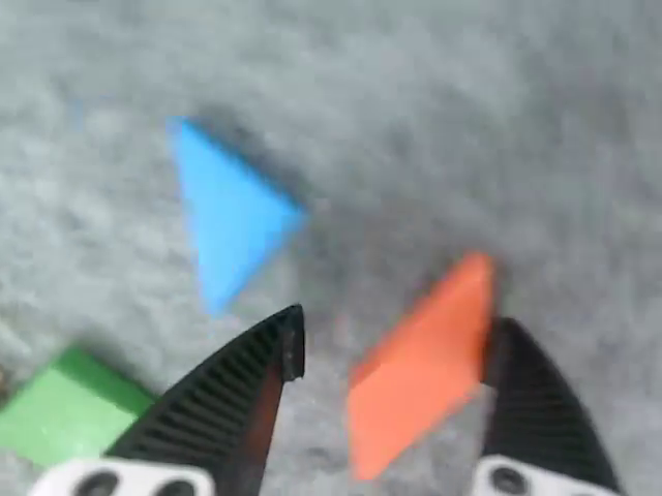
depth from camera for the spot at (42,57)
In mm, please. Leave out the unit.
102
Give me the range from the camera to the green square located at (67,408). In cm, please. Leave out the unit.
12.4
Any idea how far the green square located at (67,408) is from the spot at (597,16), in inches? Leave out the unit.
6.2
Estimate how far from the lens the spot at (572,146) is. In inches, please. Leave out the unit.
4.2
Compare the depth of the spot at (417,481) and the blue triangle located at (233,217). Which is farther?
spot at (417,481)
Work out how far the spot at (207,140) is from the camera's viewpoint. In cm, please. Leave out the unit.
10.1
